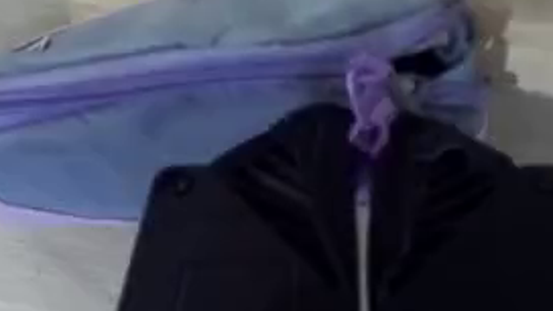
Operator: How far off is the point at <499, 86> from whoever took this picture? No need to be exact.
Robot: Approx. 26 centimetres.
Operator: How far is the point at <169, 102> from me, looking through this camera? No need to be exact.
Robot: Approx. 22 centimetres.
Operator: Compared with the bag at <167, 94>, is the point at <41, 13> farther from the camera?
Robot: Yes.
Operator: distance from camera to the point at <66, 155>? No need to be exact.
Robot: Approx. 24 centimetres.
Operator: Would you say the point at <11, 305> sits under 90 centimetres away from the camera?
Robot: Yes.
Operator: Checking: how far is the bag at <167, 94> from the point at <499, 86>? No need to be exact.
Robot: Approx. 12 centimetres.
